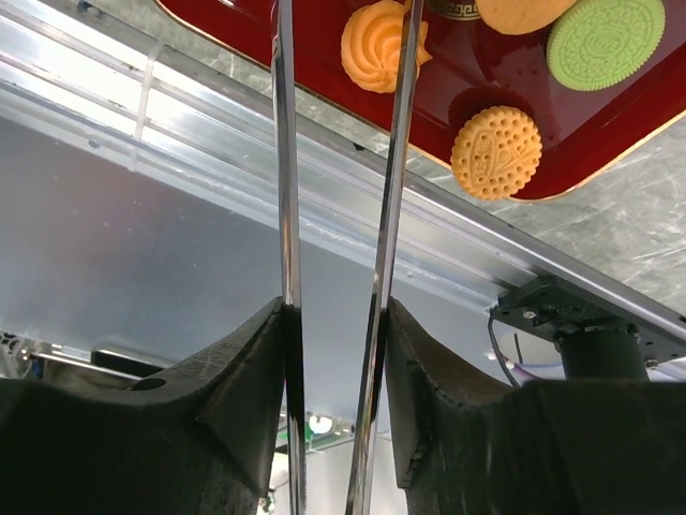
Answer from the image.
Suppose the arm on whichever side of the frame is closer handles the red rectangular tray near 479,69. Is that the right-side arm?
yes
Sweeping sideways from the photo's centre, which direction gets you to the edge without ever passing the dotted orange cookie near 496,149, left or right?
left
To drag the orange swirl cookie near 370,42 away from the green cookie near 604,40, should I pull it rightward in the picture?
no
